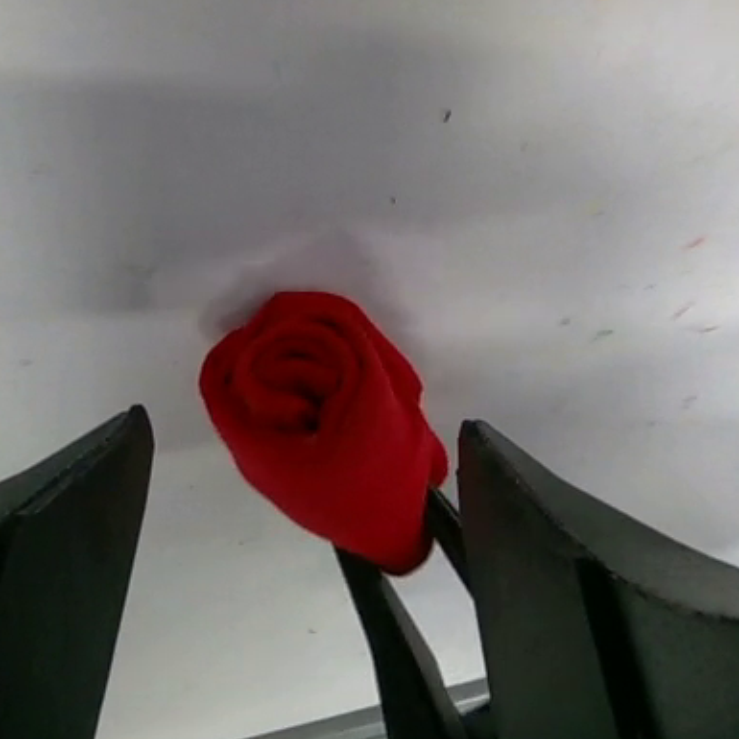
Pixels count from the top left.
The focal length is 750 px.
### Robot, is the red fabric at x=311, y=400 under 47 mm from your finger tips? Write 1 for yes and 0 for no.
1

